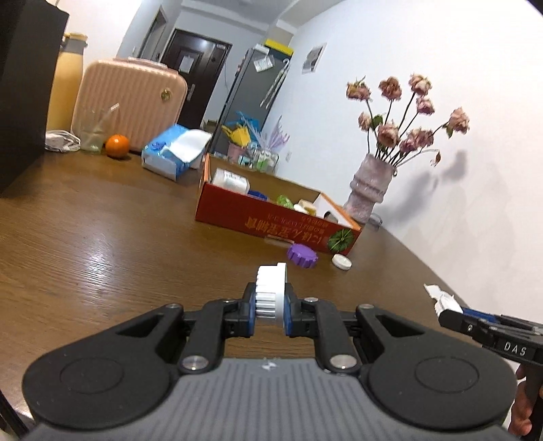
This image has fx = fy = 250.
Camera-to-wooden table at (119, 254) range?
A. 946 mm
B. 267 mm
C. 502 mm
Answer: B
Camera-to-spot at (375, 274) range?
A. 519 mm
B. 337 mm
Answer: A
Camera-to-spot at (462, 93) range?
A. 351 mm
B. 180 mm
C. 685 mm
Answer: C
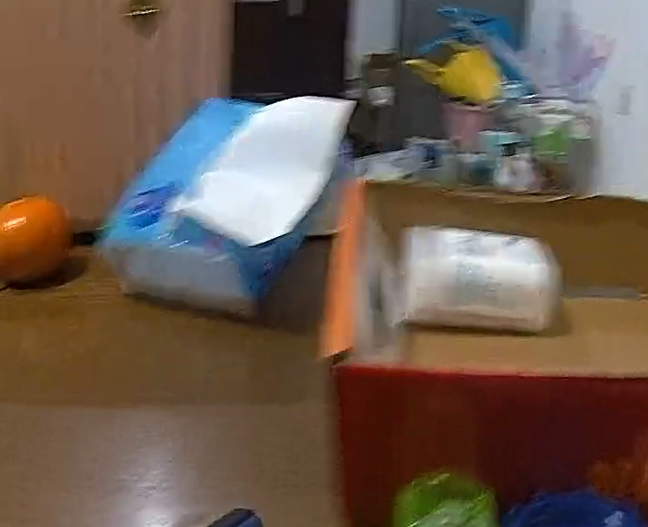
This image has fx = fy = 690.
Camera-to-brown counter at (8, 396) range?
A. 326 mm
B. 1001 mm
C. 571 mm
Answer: A
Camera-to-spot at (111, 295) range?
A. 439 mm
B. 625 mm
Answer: A
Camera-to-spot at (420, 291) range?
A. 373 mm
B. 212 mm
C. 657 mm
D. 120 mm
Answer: A
